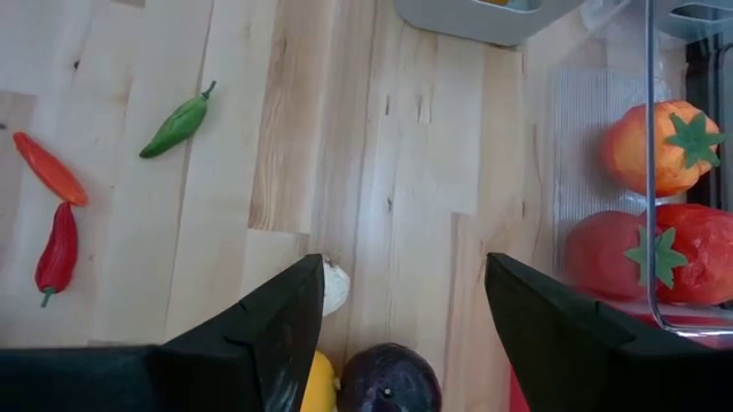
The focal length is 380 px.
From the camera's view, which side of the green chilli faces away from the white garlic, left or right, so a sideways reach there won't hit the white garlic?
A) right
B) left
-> B
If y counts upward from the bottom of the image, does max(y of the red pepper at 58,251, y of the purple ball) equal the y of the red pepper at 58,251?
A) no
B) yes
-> B
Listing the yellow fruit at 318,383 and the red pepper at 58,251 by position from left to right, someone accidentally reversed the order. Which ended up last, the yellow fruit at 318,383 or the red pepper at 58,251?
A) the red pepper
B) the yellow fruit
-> A
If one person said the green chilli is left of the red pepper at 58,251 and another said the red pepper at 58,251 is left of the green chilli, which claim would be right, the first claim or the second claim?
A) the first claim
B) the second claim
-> B
